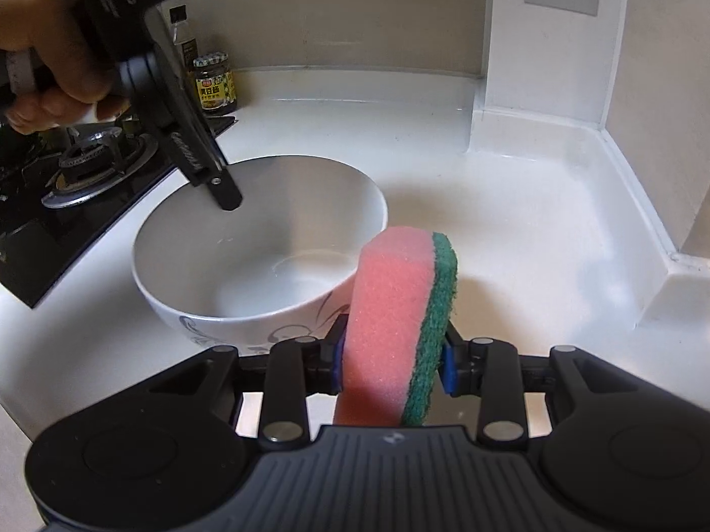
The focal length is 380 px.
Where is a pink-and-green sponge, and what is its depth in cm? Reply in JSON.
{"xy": [405, 326], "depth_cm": 10.1}
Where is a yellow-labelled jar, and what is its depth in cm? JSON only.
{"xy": [217, 84], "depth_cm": 52.7}
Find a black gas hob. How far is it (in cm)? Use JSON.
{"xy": [76, 190], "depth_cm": 35.9}
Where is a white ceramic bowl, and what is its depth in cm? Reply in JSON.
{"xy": [263, 256], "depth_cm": 26.1}
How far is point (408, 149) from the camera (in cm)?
43.9
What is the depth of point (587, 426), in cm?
5.3
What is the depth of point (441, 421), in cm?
18.6
